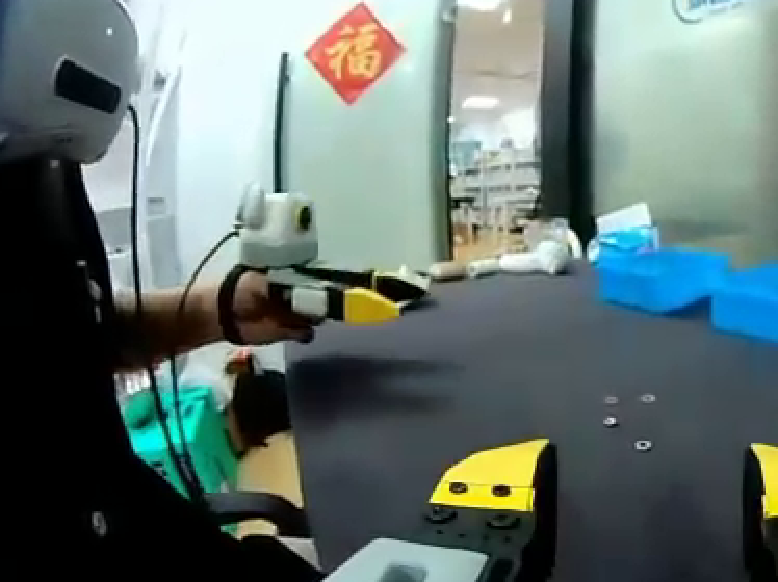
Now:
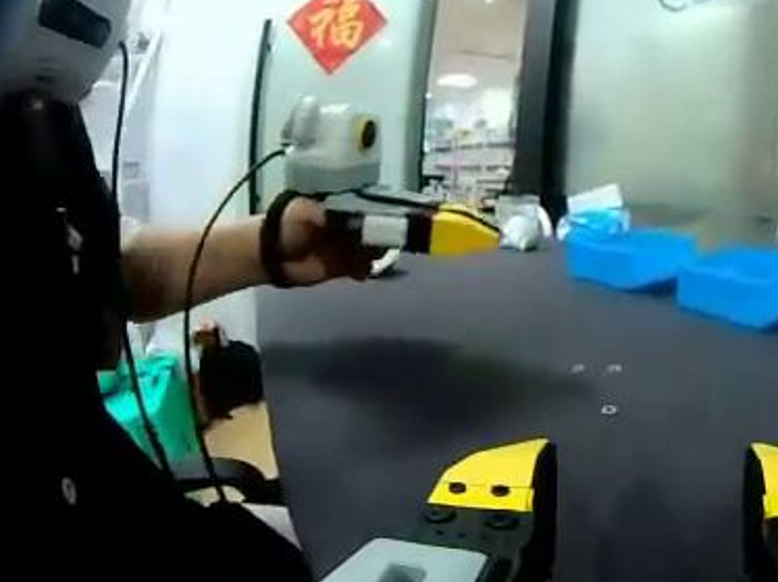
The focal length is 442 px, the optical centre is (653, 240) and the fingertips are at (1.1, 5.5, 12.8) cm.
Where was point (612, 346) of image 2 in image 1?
[644, 370]
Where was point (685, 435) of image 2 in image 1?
[714, 463]
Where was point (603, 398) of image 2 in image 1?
[637, 432]
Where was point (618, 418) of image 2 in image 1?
[652, 452]
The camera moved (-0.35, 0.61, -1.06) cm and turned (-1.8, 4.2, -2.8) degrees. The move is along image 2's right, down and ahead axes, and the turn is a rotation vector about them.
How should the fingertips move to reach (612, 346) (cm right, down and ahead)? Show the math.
Same point in image 1: (644, 370)
Lens distortion: small
With the camera's turn undone = (644, 370) rotated by (1.8, -4.2, 2.8) degrees = (606, 354)
Disparity in y = 354 − 346 = 8 px, too small to triangulate
Depth ≈ 37.4 cm
Right of the camera ≈ -3.5 cm
Down from the camera ≈ 9.2 cm
From the fingertips = (right, down, depth) − fingertips = (-3.5, 9.2, 37.4) − (1.1, 5.5, 12.8) = (-4.6, 3.7, 24.6) cm
Would the fingertips close on that exact spot? no
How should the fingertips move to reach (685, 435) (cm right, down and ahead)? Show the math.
Same point in image 1: (714, 463)
Lens distortion: too large to triangulate
Depth ≈ 24.1 cm
Right of the camera ≈ 1.9 cm
Down from the camera ≈ 11.5 cm
From the fingertips = (right, down, depth) − fingertips = (1.9, 11.5, 24.1) − (1.1, 5.5, 12.8) = (0.8, 6.0, 11.3) cm
Would the fingertips close on that exact spot? no
